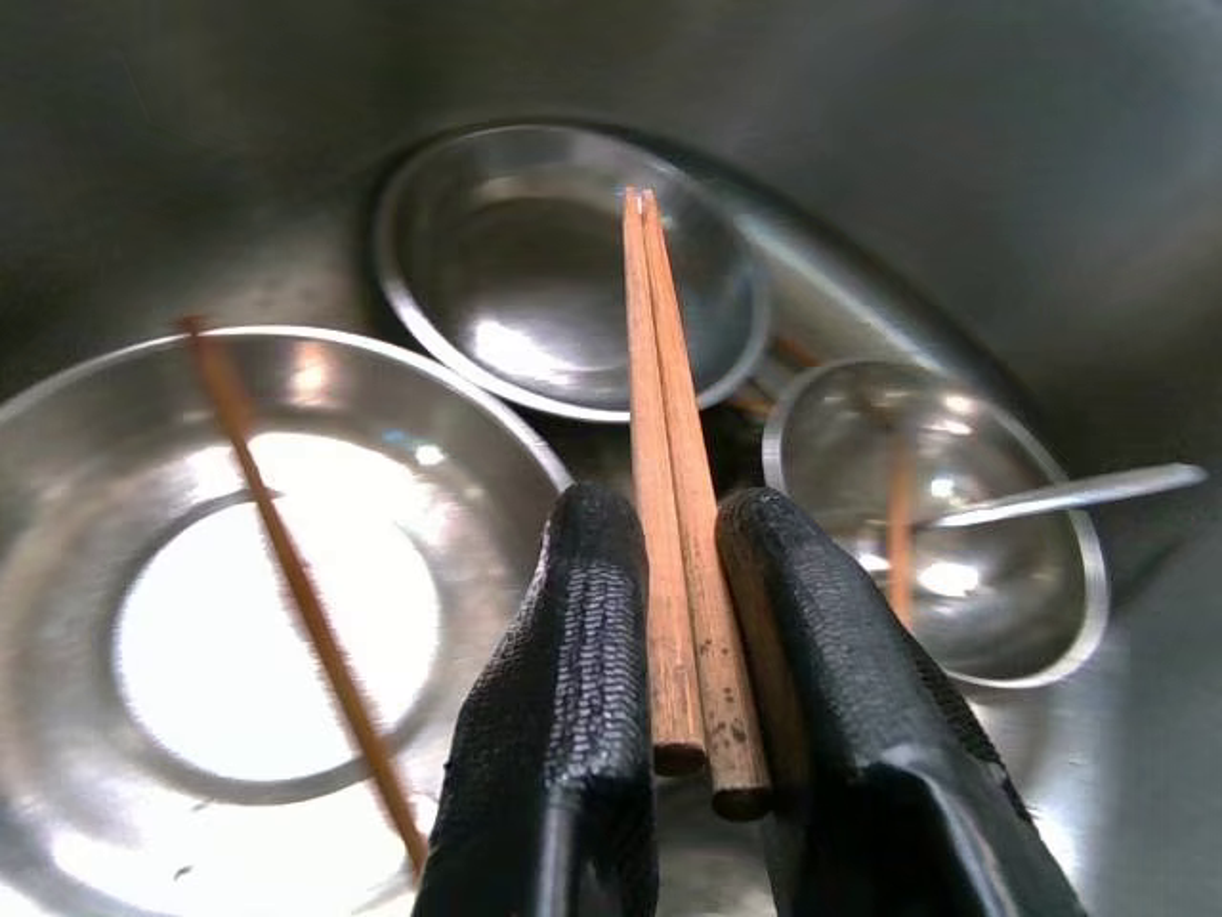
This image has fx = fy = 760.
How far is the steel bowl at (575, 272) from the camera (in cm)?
36.2
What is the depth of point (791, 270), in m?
0.434
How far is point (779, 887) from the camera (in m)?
0.070
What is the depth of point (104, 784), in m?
0.215
